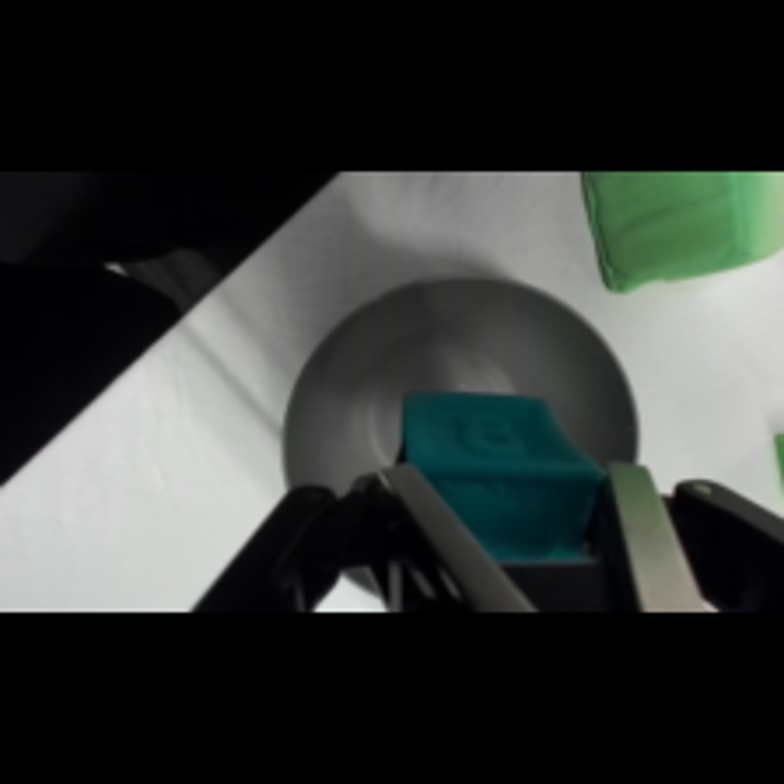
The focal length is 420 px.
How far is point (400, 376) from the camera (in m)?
0.26
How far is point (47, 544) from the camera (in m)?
0.29
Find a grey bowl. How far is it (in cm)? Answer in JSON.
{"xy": [344, 414], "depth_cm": 25.5}
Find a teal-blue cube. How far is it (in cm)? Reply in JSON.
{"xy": [505, 467], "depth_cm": 11.5}
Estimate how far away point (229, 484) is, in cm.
27.8
